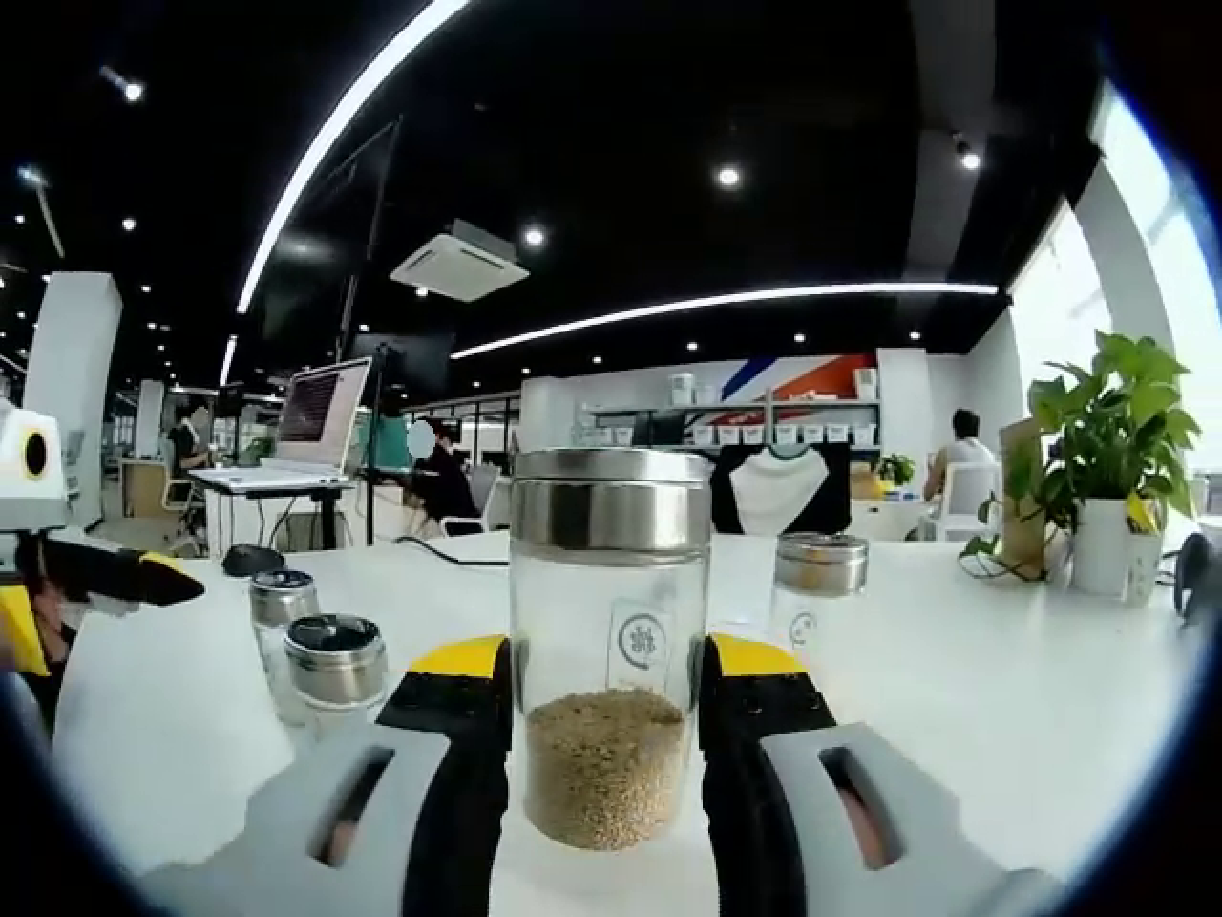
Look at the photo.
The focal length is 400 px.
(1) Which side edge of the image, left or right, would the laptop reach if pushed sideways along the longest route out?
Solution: right
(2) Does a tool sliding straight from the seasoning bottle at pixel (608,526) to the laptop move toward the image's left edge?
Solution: yes
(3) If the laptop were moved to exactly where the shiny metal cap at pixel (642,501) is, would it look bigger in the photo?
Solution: yes
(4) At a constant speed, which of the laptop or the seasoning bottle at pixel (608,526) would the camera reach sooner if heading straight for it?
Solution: the seasoning bottle
